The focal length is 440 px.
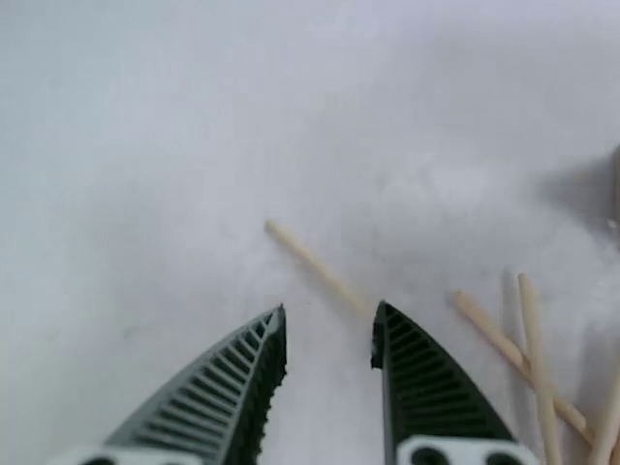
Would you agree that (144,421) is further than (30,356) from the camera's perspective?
No

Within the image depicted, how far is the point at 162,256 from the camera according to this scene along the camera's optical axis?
0.215m

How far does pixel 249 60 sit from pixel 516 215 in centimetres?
17.5

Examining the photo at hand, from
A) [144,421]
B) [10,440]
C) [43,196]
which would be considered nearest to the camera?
[144,421]

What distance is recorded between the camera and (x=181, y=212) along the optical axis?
22.5 centimetres

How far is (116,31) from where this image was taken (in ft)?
0.953

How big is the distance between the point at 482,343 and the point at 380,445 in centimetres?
5.8

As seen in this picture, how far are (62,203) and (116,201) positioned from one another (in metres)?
0.031

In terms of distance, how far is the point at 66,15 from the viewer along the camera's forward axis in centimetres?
30.5

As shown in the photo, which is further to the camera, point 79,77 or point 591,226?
point 79,77

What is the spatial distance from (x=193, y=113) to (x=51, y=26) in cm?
14.2

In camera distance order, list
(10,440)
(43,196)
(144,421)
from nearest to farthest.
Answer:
(144,421) → (10,440) → (43,196)

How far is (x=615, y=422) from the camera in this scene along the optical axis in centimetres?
16.2

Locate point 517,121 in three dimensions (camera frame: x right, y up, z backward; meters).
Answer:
(0.106, 0.057, -0.224)

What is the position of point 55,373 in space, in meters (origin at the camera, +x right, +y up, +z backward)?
(-0.115, -0.063, -0.197)

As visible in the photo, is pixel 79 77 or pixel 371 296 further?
pixel 79 77

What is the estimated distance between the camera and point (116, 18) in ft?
0.972

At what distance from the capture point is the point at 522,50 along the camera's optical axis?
0.243 m

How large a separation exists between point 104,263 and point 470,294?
0.571 ft

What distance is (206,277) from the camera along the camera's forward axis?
0.681ft

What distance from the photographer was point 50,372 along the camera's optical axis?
0.198m

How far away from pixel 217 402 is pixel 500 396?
0.127 m

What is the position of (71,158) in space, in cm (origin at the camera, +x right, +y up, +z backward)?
(-13.6, 4.2, -24.9)
